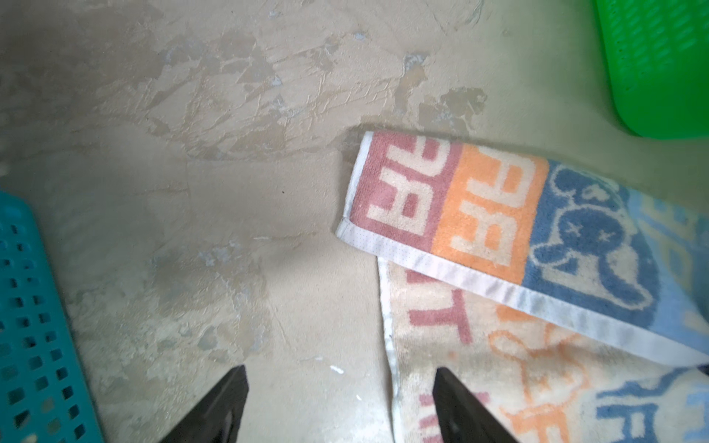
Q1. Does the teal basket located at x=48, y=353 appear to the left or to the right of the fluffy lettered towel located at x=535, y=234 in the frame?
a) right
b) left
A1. b

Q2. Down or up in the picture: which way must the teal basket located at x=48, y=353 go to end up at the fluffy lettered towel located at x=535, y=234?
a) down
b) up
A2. b

